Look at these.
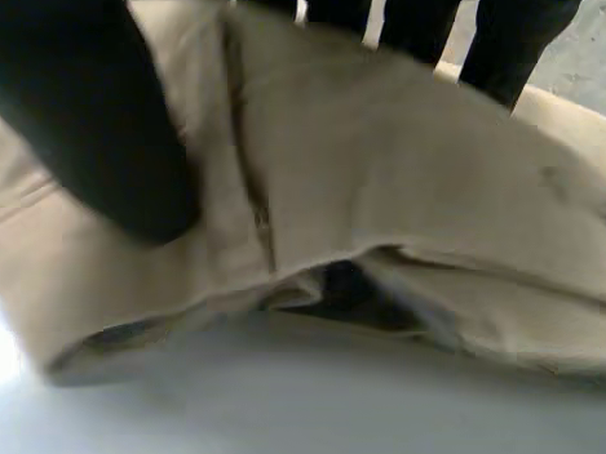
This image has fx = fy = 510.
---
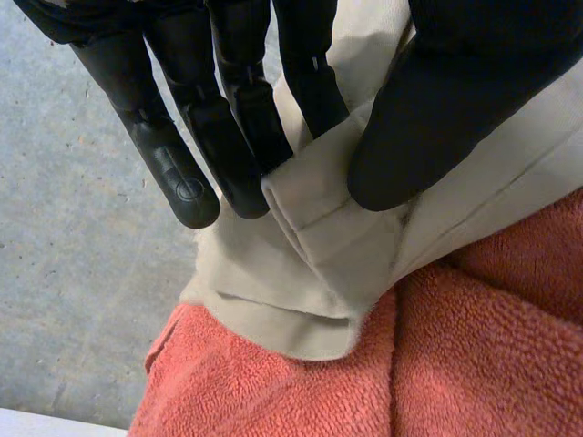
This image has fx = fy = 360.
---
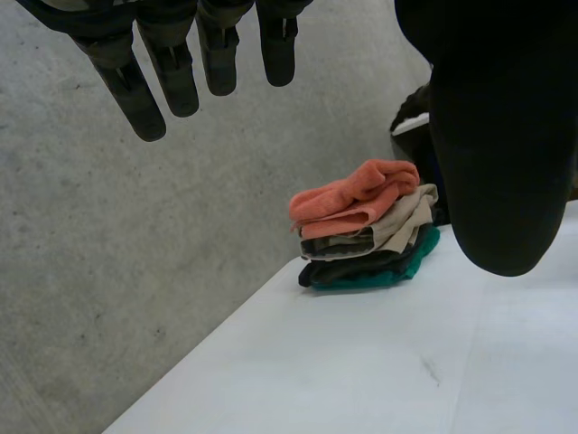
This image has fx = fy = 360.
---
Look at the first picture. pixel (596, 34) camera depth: 54.7 cm
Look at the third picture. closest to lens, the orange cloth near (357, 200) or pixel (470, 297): pixel (470, 297)
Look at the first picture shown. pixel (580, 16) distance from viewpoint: 55.5 cm
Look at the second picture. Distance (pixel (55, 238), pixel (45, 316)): 10.0 cm
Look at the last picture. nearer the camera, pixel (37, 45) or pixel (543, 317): pixel (543, 317)
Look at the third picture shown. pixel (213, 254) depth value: 82.4 cm
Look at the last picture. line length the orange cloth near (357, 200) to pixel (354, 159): 85.7 cm
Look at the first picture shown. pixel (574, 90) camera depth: 56.1 cm
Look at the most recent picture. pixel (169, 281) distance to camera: 73.0 cm
